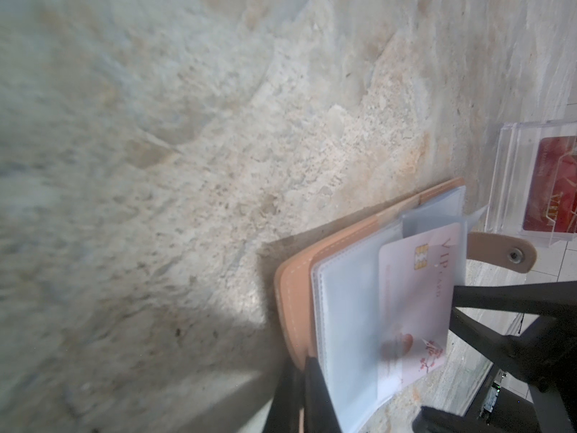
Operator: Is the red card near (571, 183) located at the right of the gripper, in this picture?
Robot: yep
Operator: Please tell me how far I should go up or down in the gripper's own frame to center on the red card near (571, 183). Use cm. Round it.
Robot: 2 centimeters up
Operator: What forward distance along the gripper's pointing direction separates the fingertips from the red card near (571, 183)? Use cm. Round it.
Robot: about 15 centimeters
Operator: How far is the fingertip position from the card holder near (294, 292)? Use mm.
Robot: about 33 millimeters
